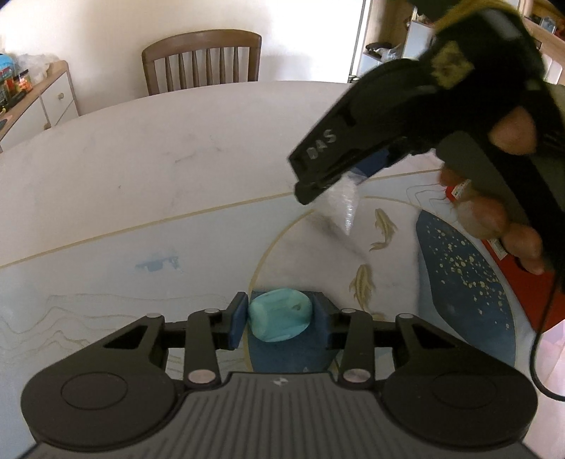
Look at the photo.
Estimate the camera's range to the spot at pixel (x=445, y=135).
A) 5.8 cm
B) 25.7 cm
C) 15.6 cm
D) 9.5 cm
D)
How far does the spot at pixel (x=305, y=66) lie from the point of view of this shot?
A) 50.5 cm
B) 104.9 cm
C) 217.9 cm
B)
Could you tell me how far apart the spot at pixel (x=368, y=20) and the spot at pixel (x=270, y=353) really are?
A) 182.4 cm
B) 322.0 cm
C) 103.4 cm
B)
